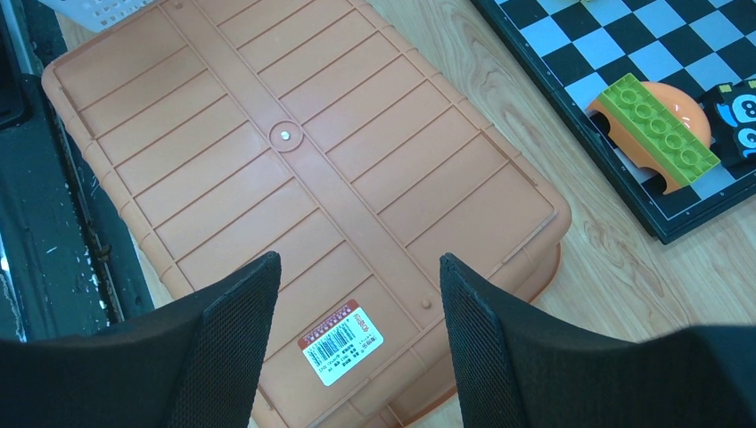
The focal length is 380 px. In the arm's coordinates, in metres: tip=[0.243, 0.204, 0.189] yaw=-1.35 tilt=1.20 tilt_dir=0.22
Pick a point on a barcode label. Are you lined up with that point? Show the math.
Barcode label: at (334, 351)
Going straight down, the gripper lands at: (363, 287)
Gap right in the image ≈ -0.015 m
Gap up in the image ≈ -0.035 m
Image right, in the arm's axes = (cos(yaw), sin(yaw)) = (cos(-1.35), sin(-1.35)) = (0.219, -0.976)
Image up, in the arm's axes = (-sin(yaw), cos(yaw)) = (0.976, 0.219)
Move = gap right · image right + gap up · image up = -0.015 · (0.219, -0.976) + (-0.035) · (0.976, 0.219) = (-0.037, 0.007) m
Goal = tip + move = (0.243, 0.204) + (-0.037, 0.007) = (0.206, 0.211) m
Distance to move = √((-0.037)² + 0.007²) = 0.038 m
Lined up (within 0.02 m)? 0.038 ≥ 0.02, so no
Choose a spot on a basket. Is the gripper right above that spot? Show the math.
Basket: at (90, 17)
Going straight down, the gripper lands at: (363, 287)
Gap right in the image ≈ -0.256 m
Gap up in the image ≈ 0.252 m
Image right, in the arm's axes = (cos(yaw), sin(yaw)) = (cos(-1.35), sin(-1.35)) = (0.219, -0.976)
Image up, in the arm's axes = (-sin(yaw), cos(yaw)) = (0.976, 0.219)
Move = gap right · image right + gap up · image up = -0.256 · (0.219, -0.976) + 0.252 · (0.976, 0.219) = (0.190, 0.305) m
Goal = tip + move = (0.243, 0.204) + (0.190, 0.305) = (0.433, 0.509) m
Distance to move = √(0.190² + 0.305²) = 0.359 m
Lined up (within 0.02 m)? 0.359 ≥ 0.02, so no
